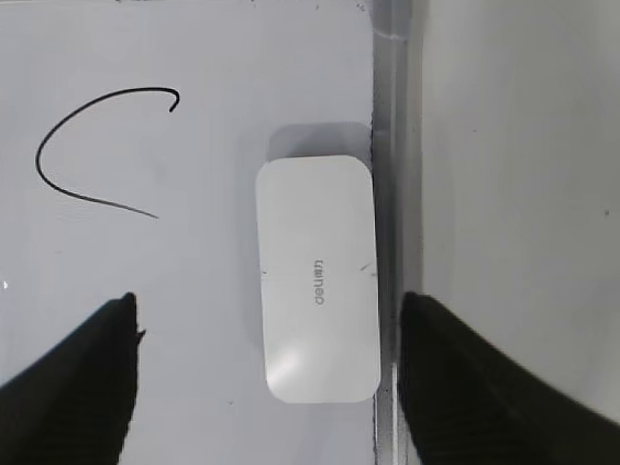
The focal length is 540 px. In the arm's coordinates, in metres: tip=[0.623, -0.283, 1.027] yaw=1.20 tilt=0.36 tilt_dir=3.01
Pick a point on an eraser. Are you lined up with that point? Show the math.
Eraser: pixel (316, 278)
Spot straight below the gripper: (287, 242)
Offset right in the picture ≈ 0.016 m
Offset up in the picture ≈ -0.019 m
Picture right, in the arm's axes = (cos(yaw), sin(yaw)) = (cos(1.20), sin(1.20)) = (0.362, 0.932)
Picture up, in the arm's axes = (-sin(yaw), cos(yaw)) = (-0.932, 0.362)
Move = offset right × picture right + offset up × picture up = 0.016 × (0.362, 0.932) + (-0.019) × (-0.932, 0.362) = (0.024, 0.008) m
Target = tip + move = (0.623, -0.283) + (0.024, 0.008) = (0.647, -0.275) m
Length of the move = √(0.024² + 0.008²) = 0.025 m
Lined up (within 0.02 m)? 0.025 ≥ 0.02, so no
